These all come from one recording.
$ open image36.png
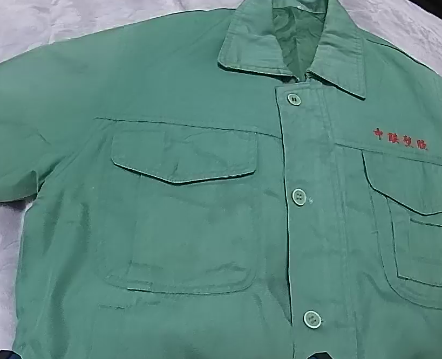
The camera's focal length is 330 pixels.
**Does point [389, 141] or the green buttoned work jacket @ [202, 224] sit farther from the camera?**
Point [389, 141]

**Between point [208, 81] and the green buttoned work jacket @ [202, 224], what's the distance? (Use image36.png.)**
About 15.8 cm

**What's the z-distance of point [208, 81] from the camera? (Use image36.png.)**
About 34.3 cm

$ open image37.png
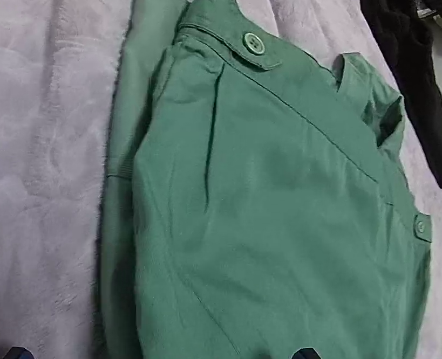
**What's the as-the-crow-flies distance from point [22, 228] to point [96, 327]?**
About 5.5 cm

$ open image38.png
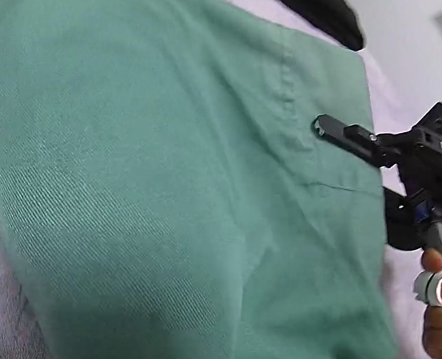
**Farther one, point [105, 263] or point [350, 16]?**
Point [350, 16]

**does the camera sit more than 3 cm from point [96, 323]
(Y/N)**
Y

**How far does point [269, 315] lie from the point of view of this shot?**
About 17.0 cm

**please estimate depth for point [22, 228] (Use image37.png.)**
About 11.4 cm

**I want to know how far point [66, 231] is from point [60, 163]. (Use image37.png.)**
About 3.0 cm

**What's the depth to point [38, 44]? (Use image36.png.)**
About 37.8 cm

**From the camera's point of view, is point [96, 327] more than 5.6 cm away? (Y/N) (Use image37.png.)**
Y

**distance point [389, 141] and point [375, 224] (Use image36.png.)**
About 10.2 cm

